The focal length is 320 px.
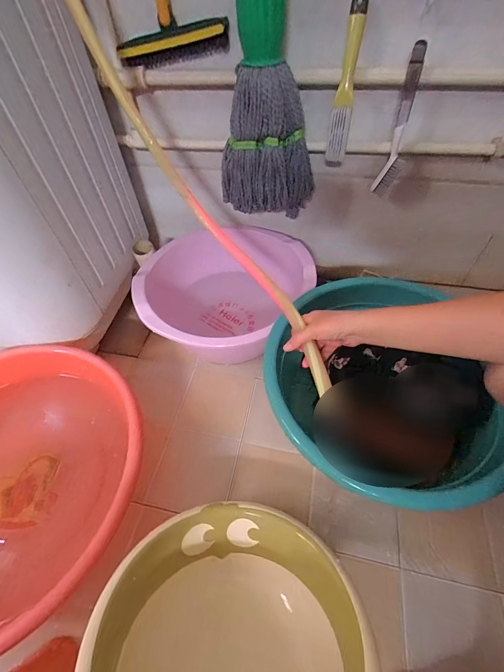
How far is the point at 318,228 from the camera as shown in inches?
33.90

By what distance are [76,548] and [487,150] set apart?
1080mm

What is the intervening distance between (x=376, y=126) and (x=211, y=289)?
51.2 cm

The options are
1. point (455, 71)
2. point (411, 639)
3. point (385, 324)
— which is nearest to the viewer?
point (385, 324)

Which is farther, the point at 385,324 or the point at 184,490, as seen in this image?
the point at 184,490

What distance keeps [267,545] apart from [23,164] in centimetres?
69.5

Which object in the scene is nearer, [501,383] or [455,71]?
[501,383]

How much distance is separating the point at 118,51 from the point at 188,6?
15.2cm

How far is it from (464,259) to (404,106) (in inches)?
17.56

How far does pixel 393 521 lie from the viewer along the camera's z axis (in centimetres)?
53.5

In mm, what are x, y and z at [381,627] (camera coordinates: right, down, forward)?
(217, 490, 531)

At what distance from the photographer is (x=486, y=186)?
2.256 feet

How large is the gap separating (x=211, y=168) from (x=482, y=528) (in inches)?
36.57

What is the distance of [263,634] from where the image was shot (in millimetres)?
465

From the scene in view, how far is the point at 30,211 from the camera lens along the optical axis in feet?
1.670

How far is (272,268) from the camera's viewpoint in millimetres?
824

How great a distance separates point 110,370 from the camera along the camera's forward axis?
23.14 inches

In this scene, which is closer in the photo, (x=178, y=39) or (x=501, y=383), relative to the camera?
(x=501, y=383)

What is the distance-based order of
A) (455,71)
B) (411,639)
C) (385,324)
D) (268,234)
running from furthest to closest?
(268,234) → (455,71) → (411,639) → (385,324)

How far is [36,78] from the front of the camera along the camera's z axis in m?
0.482

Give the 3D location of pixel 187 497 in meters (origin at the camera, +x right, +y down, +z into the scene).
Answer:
(-0.121, 0.303, 0.596)

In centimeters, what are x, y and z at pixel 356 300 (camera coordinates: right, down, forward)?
(22.2, -7.5, 67.0)

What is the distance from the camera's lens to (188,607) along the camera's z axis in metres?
0.494
